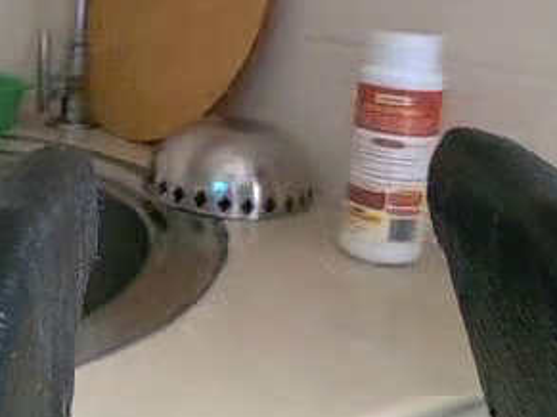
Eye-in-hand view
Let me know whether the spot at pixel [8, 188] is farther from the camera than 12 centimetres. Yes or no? No.
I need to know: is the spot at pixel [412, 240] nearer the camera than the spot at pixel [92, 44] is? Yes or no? Yes.
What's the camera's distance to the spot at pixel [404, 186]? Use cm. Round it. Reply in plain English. The camera is 44 centimetres from the spot at pixel [404, 186].
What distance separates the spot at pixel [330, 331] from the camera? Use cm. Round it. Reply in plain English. Somewhere near 35 centimetres.
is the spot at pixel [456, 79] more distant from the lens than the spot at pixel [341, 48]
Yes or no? No.
